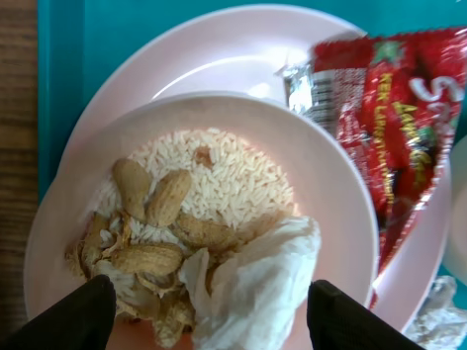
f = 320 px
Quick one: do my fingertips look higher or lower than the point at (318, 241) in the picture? lower
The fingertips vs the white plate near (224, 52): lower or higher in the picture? lower
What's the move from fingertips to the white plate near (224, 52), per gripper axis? right: 5 mm / up: 60 mm / forward: 79 mm
